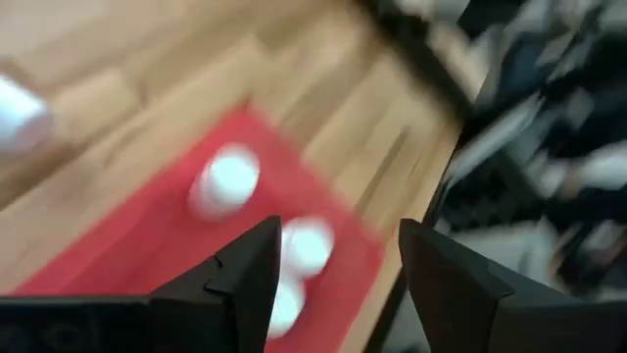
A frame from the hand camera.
depth at pixel (x=225, y=155) (centimetres): 23
pixel (x=171, y=88) z distance from camera (centimetres): 30
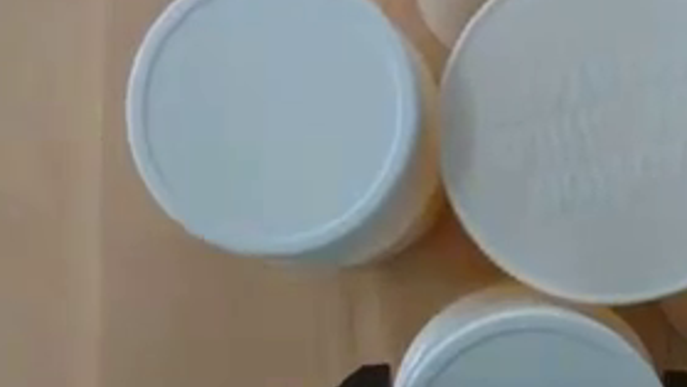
depth at pixel (x=567, y=178) (centimetres): 10
pixel (x=380, y=136) z distance from camera (centimetres): 10
